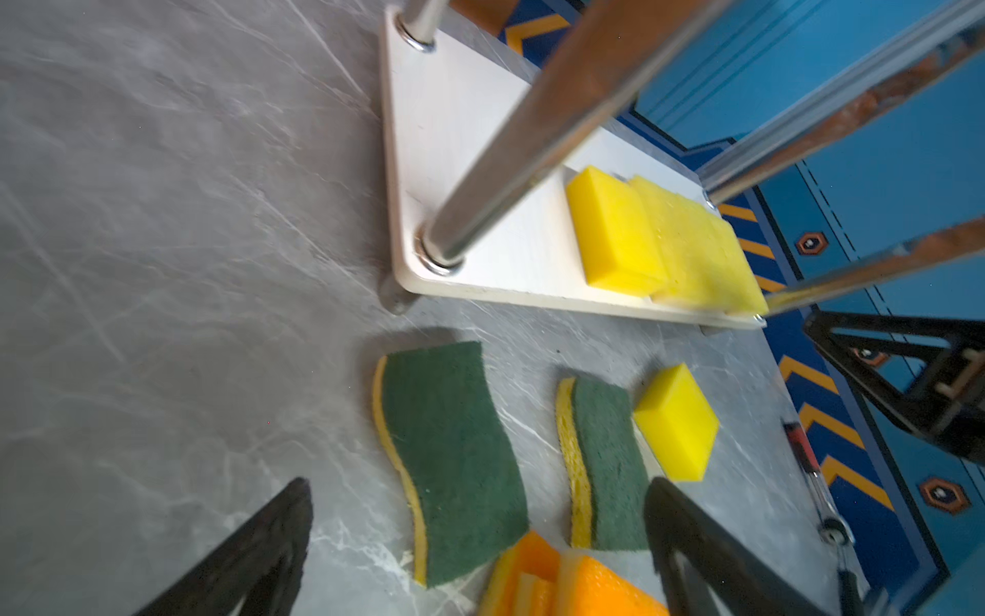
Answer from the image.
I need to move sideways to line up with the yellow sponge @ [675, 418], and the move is 18 cm right.
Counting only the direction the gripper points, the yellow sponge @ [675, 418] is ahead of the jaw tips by 17 cm.
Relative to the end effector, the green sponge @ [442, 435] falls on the left.
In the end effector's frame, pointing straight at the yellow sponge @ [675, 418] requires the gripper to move down.
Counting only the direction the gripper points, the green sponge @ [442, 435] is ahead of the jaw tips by 8 cm.
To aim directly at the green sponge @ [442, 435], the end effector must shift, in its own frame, down.
